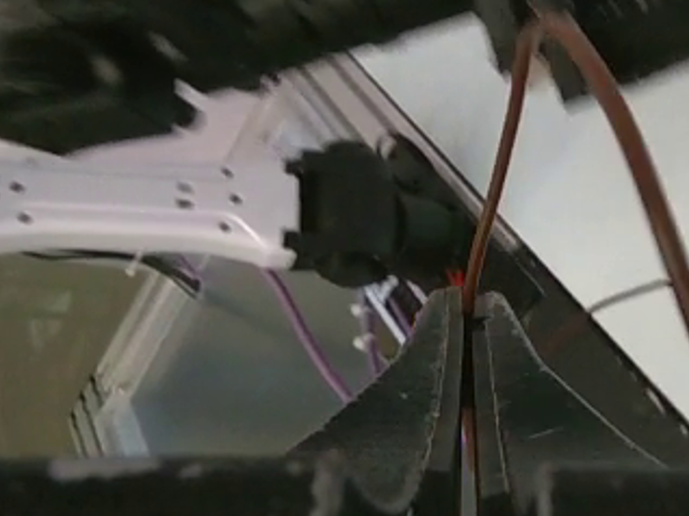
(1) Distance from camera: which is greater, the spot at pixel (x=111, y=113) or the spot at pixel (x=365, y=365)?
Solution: The spot at pixel (x=365, y=365) lies farther out.
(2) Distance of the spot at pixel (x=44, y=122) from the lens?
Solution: Somewhere near 12.5 in.
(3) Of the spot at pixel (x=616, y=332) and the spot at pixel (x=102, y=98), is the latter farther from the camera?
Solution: No.
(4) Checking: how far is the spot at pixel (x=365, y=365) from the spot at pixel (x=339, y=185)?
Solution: Approximately 8.0 in.
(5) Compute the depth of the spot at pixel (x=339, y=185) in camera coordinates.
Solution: 21.8 in.
